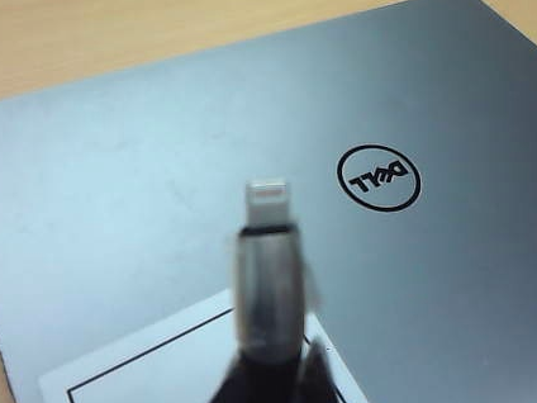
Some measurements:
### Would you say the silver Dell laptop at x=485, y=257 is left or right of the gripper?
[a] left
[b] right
b

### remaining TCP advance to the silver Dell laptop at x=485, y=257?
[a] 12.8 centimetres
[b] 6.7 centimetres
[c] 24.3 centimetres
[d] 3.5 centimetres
a

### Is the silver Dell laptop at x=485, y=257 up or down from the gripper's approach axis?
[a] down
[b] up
a

